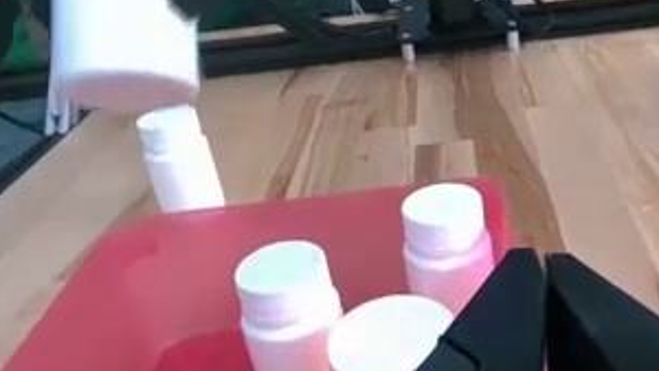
Checking the spot at (x=633, y=354) against the spot at (x=216, y=80), the farther from the camera turns out to be the spot at (x=216, y=80).
Measured point to point, the spot at (x=622, y=132) and the spot at (x=64, y=354) are 15.2 inches apart.
The estimated depth of the spot at (x=75, y=97) from the camera is 9.0 inches.
From the lens, the spot at (x=64, y=354) is about 12.1 inches away.
